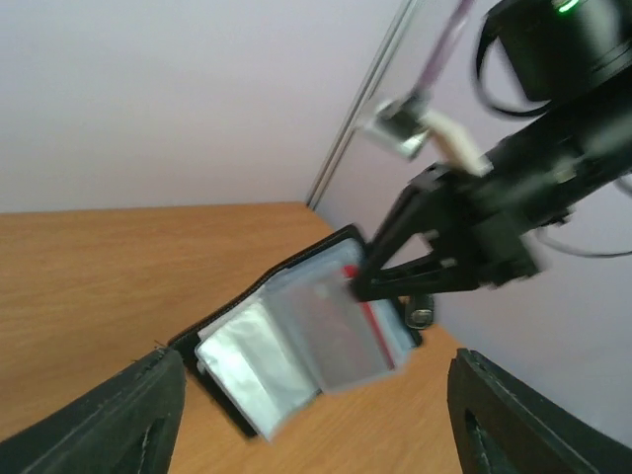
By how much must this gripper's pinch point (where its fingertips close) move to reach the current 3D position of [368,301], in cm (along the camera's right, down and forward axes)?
(3.5, 0.9, 15.2)

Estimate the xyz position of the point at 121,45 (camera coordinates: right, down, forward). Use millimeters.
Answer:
(-255, -251, 512)

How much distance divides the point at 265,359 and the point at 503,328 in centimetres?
66.2

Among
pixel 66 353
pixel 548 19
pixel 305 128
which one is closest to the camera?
pixel 548 19

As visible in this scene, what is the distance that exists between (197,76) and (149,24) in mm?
105

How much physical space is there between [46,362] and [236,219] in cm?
44.6

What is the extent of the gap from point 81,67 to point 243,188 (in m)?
0.390

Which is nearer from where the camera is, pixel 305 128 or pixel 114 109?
pixel 114 109

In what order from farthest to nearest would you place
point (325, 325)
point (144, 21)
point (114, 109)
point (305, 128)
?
point (305, 128) → point (114, 109) → point (144, 21) → point (325, 325)

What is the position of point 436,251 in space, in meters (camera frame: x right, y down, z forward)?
(0.074, 0.010, 0.231)

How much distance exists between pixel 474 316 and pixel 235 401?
673 mm

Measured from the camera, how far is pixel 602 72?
0.649 ft

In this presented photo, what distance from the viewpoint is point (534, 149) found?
0.718 ft

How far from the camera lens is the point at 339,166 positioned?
3.209 ft

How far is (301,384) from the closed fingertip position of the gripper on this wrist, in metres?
0.190

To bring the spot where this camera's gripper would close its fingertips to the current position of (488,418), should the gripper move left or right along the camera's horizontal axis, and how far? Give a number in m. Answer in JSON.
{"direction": "right", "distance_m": 0.035}

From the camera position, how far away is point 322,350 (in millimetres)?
261

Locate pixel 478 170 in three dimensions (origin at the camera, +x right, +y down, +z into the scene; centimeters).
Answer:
(9.4, -3.6, 21.8)

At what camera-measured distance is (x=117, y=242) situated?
58.6 cm

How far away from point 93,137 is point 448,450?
670mm

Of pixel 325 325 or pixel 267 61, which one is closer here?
pixel 325 325

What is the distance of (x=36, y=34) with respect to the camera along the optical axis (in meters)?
0.445

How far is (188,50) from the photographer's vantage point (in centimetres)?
57.6

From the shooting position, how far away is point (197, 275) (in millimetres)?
604

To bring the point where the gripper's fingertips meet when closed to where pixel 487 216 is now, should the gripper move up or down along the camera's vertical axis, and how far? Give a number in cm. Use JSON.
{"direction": "up", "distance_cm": 4.3}

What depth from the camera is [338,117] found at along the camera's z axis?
904mm

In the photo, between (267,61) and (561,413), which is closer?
(561,413)
